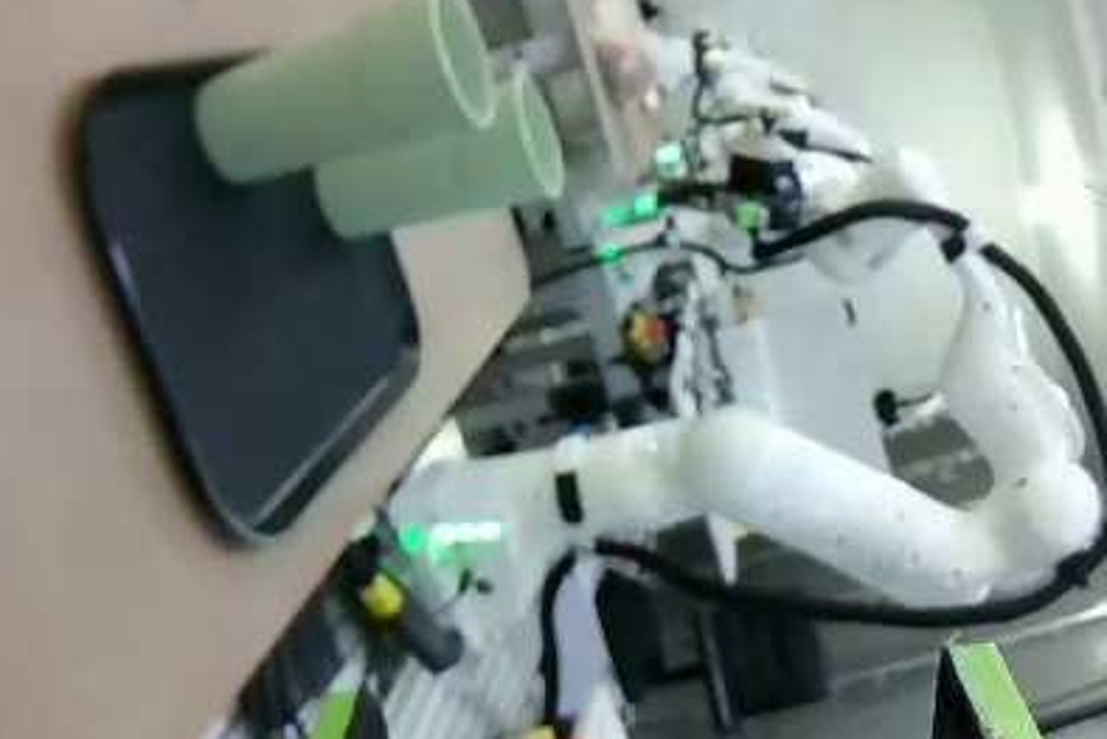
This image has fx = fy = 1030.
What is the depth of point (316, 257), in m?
0.675
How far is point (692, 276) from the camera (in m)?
2.797
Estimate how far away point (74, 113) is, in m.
0.452
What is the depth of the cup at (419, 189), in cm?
72.8
